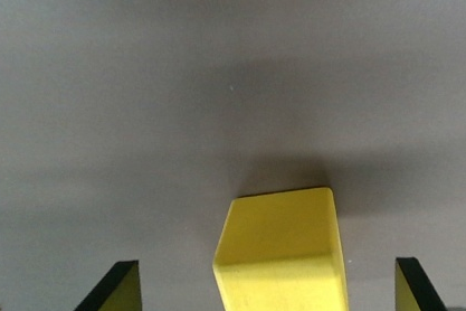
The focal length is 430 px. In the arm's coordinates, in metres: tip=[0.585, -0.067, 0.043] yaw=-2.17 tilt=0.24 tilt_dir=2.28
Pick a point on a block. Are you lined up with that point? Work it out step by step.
Block: at (282, 270)
Spot straight below the gripper: (269, 257)
Gap right in the picture ≈ 0.004 m
Gap up in the picture ≈ -0.003 m
Picture right, in the arm's axes = (cos(yaw), sin(yaw)) = (cos(-2.17), sin(-2.17)) = (-0.564, -0.826)
Picture up, in the arm's axes = (-sin(yaw), cos(yaw)) = (0.826, -0.564)
Move = gap right × picture right + gap up × picture up = 0.004 × (-0.564, -0.826) + (-0.003) × (0.826, -0.564) = (-0.005, -0.002) m
Goal = tip + move = (0.585, -0.067) + (-0.005, -0.002) = (0.580, -0.069) m
Length of the move = √((-0.005)² + (-0.002)²) = 0.005 m
Lined up (within 0.02 m)? 0.005 < 0.02, so yes
